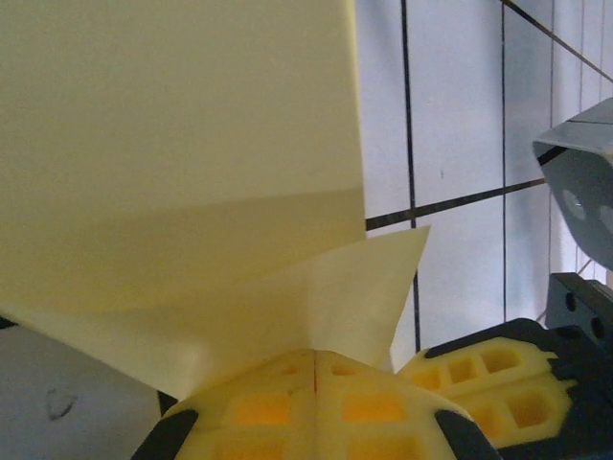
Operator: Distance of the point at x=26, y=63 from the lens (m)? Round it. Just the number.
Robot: 0.06
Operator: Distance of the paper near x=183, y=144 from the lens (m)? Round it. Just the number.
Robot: 0.08
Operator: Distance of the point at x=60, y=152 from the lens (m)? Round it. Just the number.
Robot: 0.06
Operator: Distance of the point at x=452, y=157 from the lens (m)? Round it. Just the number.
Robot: 0.16
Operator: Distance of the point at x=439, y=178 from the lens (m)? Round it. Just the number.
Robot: 0.16
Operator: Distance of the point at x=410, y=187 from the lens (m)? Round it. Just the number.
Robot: 0.14
